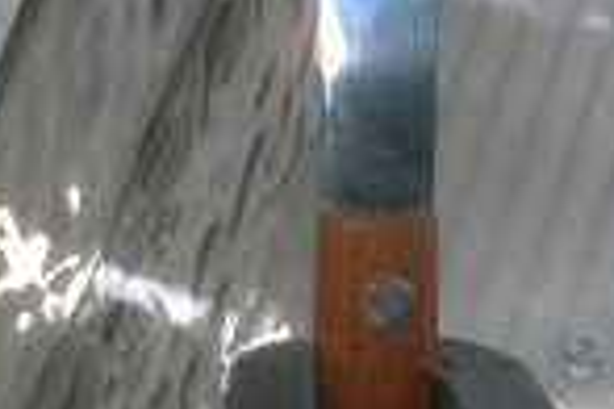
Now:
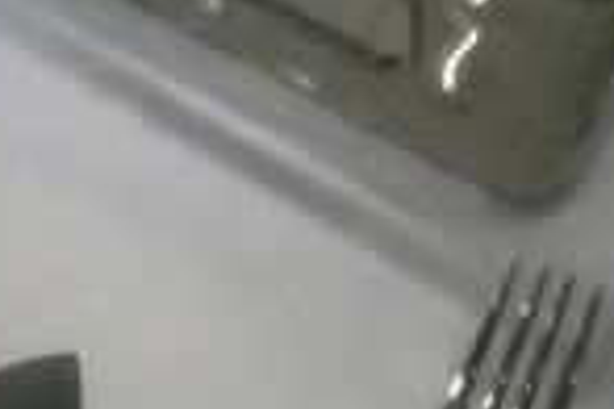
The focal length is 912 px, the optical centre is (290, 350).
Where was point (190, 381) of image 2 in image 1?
out of view
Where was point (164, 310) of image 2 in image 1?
out of view
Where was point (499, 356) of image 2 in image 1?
out of view
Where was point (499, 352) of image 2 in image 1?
out of view
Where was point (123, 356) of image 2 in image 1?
out of view
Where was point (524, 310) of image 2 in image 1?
out of view
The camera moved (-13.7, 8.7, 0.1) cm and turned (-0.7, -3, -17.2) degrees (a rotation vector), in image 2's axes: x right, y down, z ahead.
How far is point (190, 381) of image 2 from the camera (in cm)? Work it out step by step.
Same point in image 1: out of view, so can't triangulate
Estimated depth ≈ 19.6 cm
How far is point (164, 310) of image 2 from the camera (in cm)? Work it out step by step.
Same point in image 1: out of view, so can't triangulate
Estimated depth ≈ 20.1 cm
